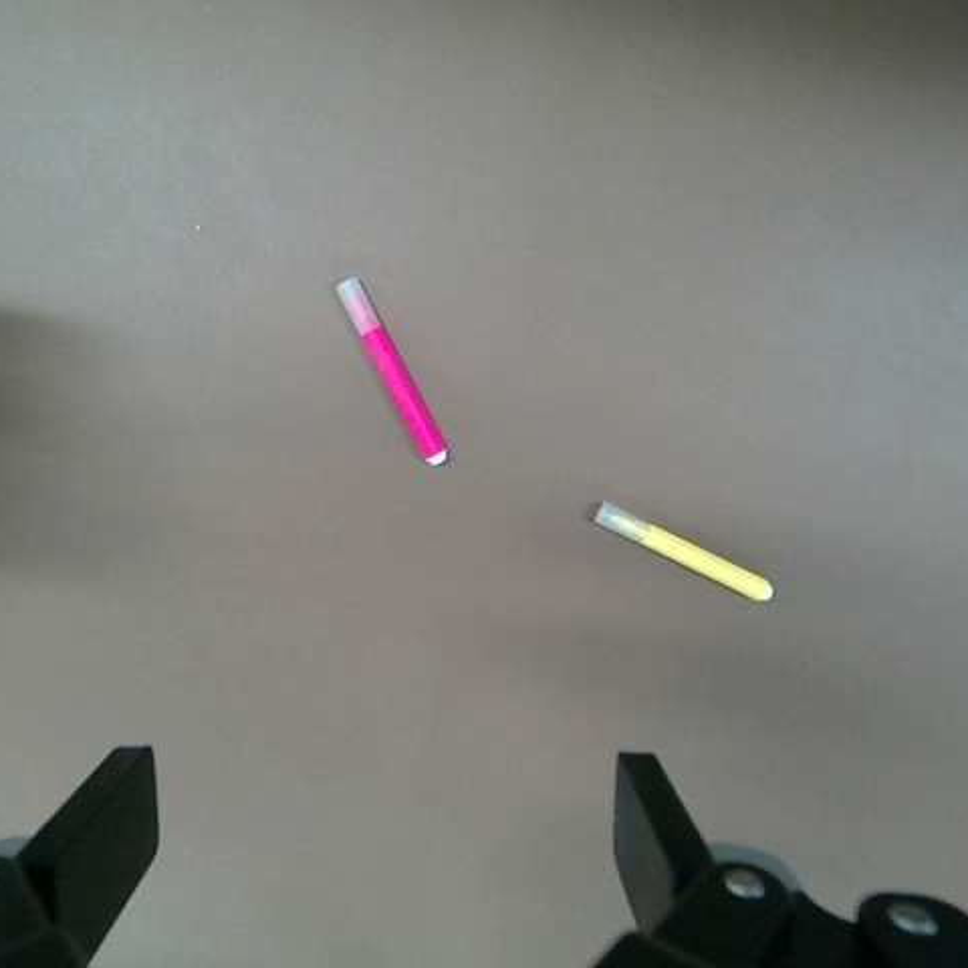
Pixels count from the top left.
With the origin at the magenta-pink pen @ 390,364 and x increasing to the left in the image, is the yellow pen @ 614,519's x coordinate positive or negative?
A) negative
B) positive
Answer: A
Which side of the yellow pen @ 614,519, right or left from the camera's view, can a gripper come in from sideways with no risk of bumping the magenta-pink pen @ 390,364?
A) right
B) left
Answer: A
